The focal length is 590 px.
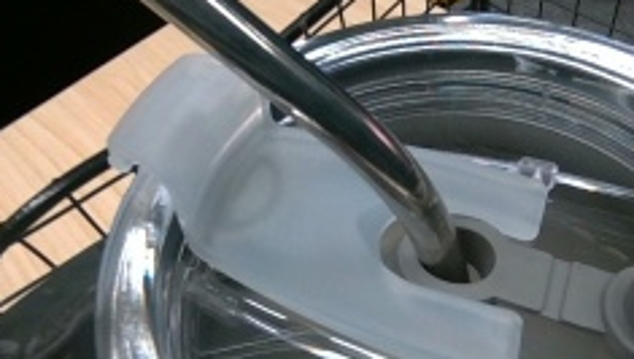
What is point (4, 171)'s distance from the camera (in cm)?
37.6

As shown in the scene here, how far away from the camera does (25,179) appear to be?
369mm

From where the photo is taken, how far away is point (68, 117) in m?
0.396

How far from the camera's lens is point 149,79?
15.99 inches
